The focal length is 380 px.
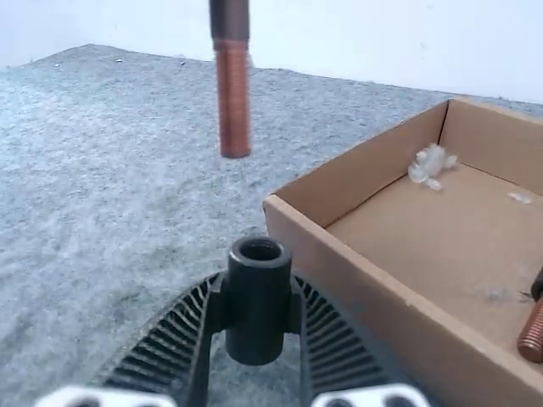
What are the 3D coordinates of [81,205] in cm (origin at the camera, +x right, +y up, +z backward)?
(-12.1, -0.1, -23.3)

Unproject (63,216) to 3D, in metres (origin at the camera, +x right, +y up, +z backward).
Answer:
(-0.127, -0.007, -0.225)

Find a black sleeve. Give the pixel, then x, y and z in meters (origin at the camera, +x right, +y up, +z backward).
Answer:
(256, 292), at (-0.007, -0.026, -0.111)

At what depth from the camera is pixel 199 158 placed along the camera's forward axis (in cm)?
27.8

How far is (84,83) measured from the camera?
45.2cm

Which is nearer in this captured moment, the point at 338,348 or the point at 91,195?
the point at 338,348

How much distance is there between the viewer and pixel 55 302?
6.77 inches

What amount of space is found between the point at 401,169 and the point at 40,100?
38.1cm

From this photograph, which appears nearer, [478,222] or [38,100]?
[478,222]

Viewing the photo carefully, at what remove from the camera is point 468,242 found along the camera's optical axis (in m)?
0.189

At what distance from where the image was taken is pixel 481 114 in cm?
22.7

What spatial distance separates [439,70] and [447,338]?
0.337 metres

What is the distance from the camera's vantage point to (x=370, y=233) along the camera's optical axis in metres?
0.198

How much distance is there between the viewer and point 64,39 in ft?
2.181

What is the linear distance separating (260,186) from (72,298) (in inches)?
4.72

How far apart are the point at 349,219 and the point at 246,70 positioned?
13.4 cm

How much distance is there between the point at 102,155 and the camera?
0.947 ft

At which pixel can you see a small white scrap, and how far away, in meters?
(428, 164), 0.233 meters
